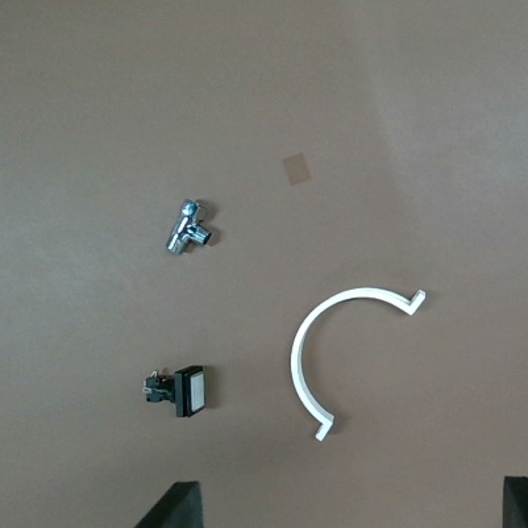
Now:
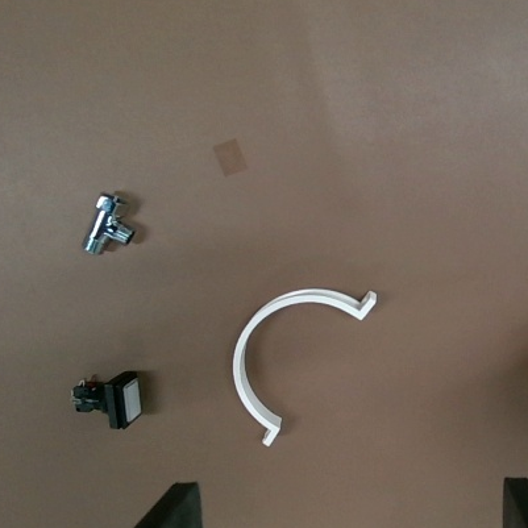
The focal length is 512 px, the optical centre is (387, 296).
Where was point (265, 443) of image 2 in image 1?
[318, 437]
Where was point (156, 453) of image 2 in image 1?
[216, 446]
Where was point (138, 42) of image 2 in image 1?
[225, 74]
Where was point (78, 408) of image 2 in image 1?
[148, 398]
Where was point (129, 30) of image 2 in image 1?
[218, 65]
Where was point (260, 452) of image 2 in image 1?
[313, 447]
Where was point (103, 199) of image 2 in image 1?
[186, 204]
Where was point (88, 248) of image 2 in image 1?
[171, 248]
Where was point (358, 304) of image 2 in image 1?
[408, 302]
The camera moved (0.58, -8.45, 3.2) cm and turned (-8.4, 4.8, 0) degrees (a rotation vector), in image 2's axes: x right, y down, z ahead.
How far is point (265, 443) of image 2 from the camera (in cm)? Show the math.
Match in image 1: (318, 437)
Lens distortion: small
Corrected for the turn = (318, 437) rotated by (8.4, -4.8, 0) degrees = (276, 360)
Disparity in y = 360 − 443 = -83 px
Pixels from centre = 360 − 296 = 64 px
Depth = (focal length × move down − pixels from centre × move ahead) ÷ disparity = (512 × (-8.45) − 64 × 3.2) ÷ (-83) = (-4326.4 − 204.8) ÷ (-83) = -4531.2 ÷ (-83) = 54.6 cm
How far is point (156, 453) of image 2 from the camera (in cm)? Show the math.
Match in image 1: (216, 446)
Lens distortion: small
Corrected for the turn = (216, 446) rotated by (8.4, -4.8, 0) degrees = (173, 371)
Disparity in y = 371 − 453 = -82 px
Pixels from centre = 371 − 296 = 75 px
Depth = (focal length × move down − pixels from centre × move ahead) ÷ disparity = (512 × (-8.45) − 75 × 3.2) ÷ (-82) = (-4326.4 − 240) ÷ (-82) = -4566.4 ÷ (-82) = 55.7 cm
